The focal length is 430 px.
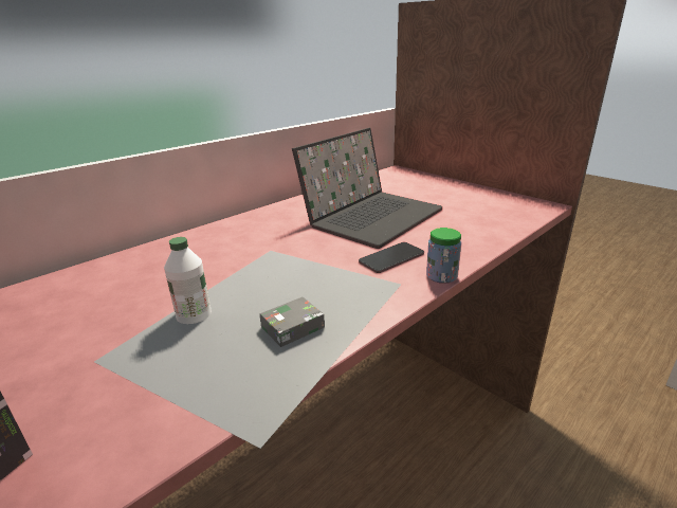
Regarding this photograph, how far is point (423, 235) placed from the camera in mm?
1132

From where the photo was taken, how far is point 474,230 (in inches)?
45.40

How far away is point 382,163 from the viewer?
172.8 cm

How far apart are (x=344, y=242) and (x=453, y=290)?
32.0 cm

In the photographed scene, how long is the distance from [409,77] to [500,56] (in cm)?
35.3

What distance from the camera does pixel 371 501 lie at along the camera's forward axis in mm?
1382

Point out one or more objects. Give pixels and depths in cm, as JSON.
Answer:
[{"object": "box", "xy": [292, 321], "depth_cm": 75.4}, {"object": "phone", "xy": [390, 257], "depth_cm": 100.6}, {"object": "jar", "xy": [443, 255], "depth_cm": 87.6}, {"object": "bottle", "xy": [186, 283], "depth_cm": 77.1}]

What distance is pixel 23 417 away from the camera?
62.1 centimetres

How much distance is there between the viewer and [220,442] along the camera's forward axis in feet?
1.87

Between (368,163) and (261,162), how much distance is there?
0.33 m

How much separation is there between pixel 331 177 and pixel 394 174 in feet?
1.54

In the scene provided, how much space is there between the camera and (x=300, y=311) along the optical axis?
2.557 ft

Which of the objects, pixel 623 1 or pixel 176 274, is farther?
pixel 623 1

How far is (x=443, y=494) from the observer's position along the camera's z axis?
1.39 metres

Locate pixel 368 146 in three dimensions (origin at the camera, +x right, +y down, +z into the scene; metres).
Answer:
(0.095, -0.338, 1.353)

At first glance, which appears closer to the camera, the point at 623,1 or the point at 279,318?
the point at 279,318

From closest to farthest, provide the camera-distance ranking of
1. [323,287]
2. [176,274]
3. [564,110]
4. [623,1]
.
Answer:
1. [176,274]
2. [323,287]
3. [623,1]
4. [564,110]

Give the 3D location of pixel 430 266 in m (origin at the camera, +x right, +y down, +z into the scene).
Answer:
(0.194, 0.025, 0.909)
